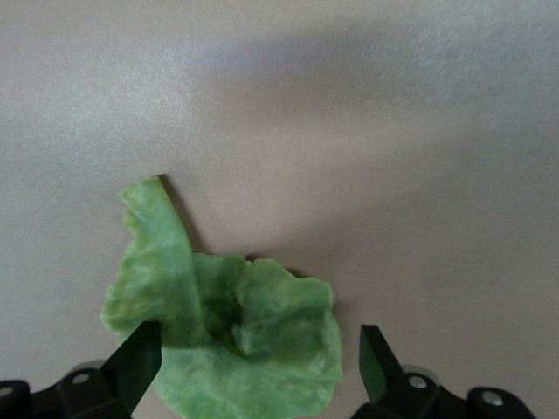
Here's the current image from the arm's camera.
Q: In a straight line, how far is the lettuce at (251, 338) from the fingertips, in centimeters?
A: The fingertips are 0.7 cm from the lettuce at (251, 338).
